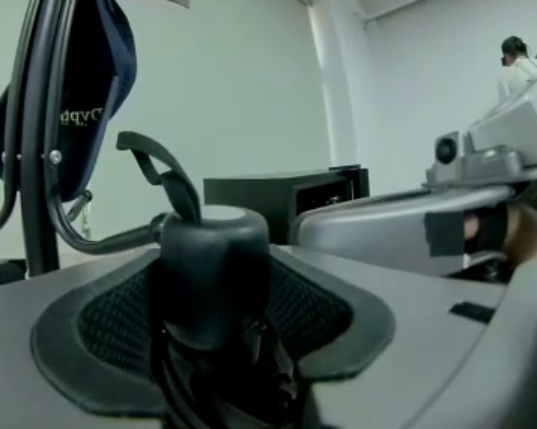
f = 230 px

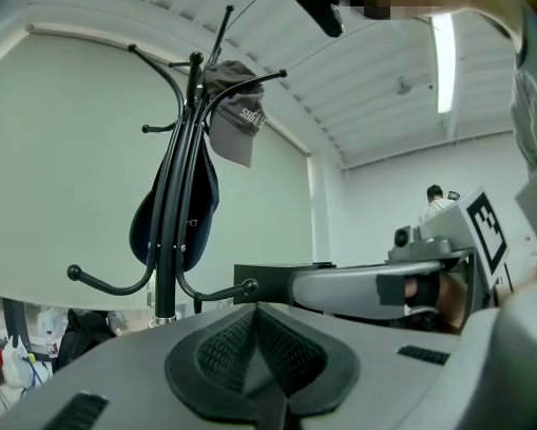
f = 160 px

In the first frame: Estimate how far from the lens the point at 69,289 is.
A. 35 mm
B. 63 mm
B
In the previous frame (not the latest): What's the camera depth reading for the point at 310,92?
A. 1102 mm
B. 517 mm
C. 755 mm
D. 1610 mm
D
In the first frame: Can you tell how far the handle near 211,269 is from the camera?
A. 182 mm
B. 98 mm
B
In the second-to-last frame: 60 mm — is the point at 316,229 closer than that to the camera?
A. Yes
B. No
B
